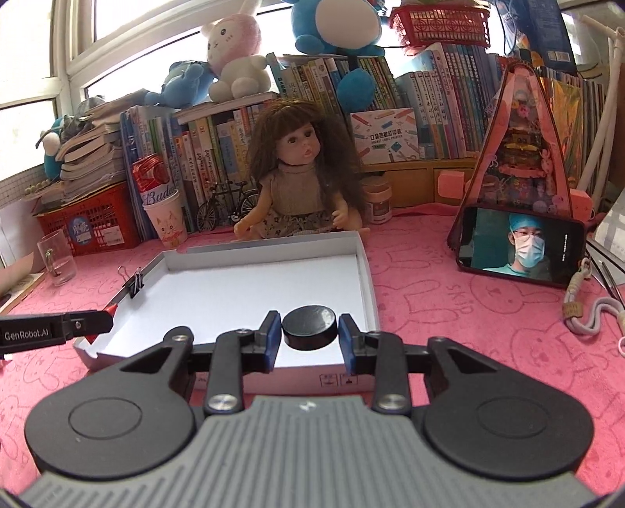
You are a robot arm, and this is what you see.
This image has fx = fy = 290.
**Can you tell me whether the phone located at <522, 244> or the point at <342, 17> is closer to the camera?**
The phone located at <522, 244>, by the look of it.

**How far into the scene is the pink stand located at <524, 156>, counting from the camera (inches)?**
Maybe 10.4 inches.

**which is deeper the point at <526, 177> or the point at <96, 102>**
The point at <96, 102> is more distant.

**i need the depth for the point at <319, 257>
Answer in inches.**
It's 15.6 inches away.

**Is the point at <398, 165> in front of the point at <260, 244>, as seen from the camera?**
No

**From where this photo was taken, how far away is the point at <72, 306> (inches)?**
About 14.1 inches.

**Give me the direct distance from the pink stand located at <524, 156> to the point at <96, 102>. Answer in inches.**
Around 37.4 inches.

